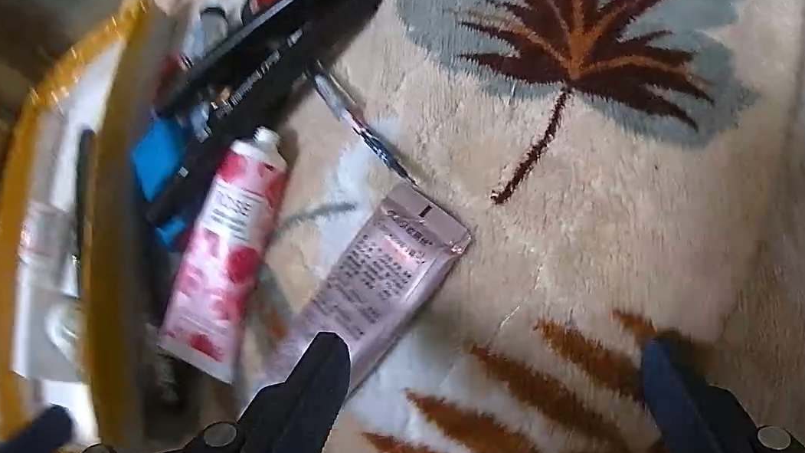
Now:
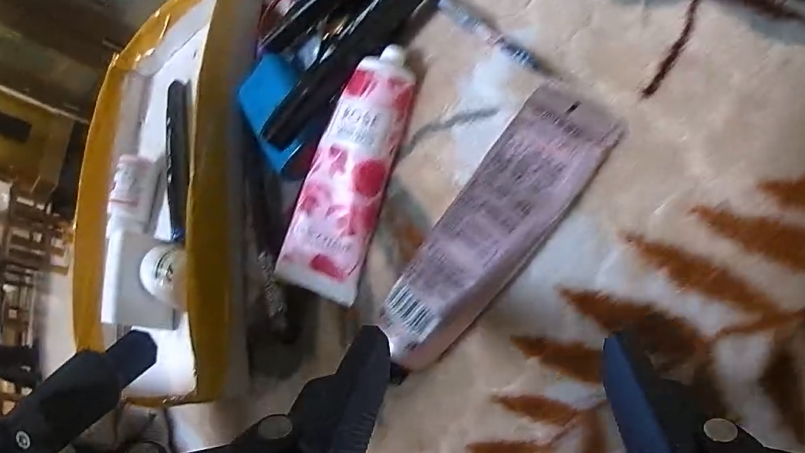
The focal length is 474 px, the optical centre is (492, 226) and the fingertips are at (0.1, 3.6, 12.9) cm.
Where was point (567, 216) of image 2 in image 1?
[413, 324]
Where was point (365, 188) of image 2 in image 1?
[237, 275]
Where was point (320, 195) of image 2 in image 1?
[197, 277]
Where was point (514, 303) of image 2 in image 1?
[364, 403]
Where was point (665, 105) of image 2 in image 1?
[518, 212]
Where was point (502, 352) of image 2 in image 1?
[357, 447]
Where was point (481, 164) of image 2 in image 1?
[336, 264]
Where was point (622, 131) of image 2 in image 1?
[472, 239]
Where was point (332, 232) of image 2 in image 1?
[208, 314]
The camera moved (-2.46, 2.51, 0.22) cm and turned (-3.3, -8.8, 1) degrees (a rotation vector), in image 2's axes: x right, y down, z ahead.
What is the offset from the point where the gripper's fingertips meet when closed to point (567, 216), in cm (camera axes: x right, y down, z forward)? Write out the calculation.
Same point in image 1: (413, 324)
Lens distortion: small
Corrected for the turn = (413, 324) rotated by (3.3, 8.8, -1) degrees = (488, 295)
Disparity in x = 488 − 567 = -79 px
Pixels from centre = 488 − 492 = -4 px
Depth = (focal length × move right − pixels from centre × move ahead) / disparity = (474 × (-2.46) − (-4) × 0.22) / (-79) = (-1166.04 − (-0.88)) / (-79) = -1165.16 / (-79) = 14.7 cm
Right of the camera = (x − centre x) × depth / focal length = (567 − 492) × 14.7 / 474 = 2.3 cm
Down from the camera = (y − centre y) × depth / focal length = (216 − 226) × 14.7 / 474 = -0.3 cm
From the fingertips = (right, down, depth) − fingertips = (2.3, -0.3, 14.7) − (0.1, 3.6, 12.9) = (2.2, -3.9, 1.8) cm
If I closed now, would that point be between the fingertips? no
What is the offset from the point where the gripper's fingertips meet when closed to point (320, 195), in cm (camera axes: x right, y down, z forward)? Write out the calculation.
Same point in image 1: (197, 277)
Lens distortion: too large to triangulate
Estimated depth ≈ 17.9 cm
Right of the camera ≈ -6.8 cm
Down from the camera ≈ -1.2 cm
From the fingertips = (right, down, depth) − fingertips = (-6.8, -1.2, 17.9) − (0.1, 3.6, 12.9) = (-6.9, -4.8, 5.0) cm
If I closed now, would that point be between the fingertips? no
